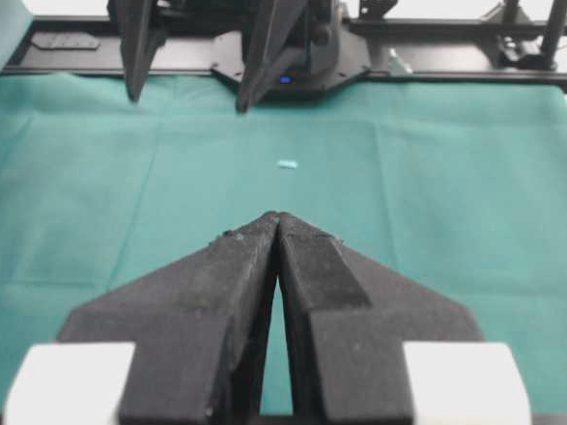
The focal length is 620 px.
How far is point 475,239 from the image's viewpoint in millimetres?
551

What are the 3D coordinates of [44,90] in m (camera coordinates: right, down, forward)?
(-0.287, -0.147, 0.729)

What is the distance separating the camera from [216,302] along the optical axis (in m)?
0.068

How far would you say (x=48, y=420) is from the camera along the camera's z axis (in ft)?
0.166

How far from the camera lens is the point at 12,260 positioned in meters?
0.516

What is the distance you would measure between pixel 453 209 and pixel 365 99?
212 millimetres

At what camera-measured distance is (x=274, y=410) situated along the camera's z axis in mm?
416

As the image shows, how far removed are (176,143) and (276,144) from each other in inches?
4.25

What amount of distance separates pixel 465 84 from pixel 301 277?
0.750 m

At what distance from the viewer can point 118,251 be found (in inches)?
20.82

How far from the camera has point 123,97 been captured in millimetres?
725

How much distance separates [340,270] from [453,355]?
2.6 cm

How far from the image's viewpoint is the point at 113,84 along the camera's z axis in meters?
0.746

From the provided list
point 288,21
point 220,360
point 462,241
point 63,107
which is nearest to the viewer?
point 220,360

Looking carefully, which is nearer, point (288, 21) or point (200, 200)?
point (288, 21)

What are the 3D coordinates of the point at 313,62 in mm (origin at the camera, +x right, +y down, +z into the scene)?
(37, -185, 753)

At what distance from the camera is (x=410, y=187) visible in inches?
23.87

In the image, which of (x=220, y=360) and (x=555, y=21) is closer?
(x=220, y=360)

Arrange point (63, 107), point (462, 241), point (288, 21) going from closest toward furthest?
point (288, 21), point (462, 241), point (63, 107)

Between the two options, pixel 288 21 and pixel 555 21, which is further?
pixel 555 21

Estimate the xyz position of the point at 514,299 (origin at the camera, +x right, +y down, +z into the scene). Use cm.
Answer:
(18.5, 7.0, 49.8)

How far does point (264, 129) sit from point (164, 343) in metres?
0.633
